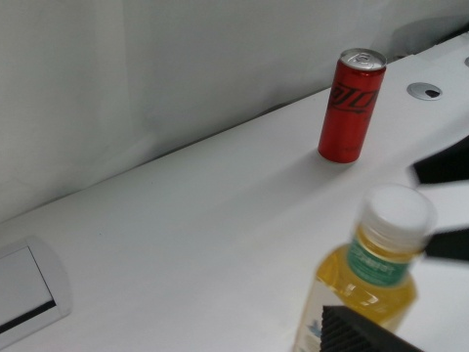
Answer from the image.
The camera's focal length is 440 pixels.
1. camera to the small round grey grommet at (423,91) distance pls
approx. 67.9 centimeters
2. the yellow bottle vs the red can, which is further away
the red can
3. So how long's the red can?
approx. 13.7 centimeters
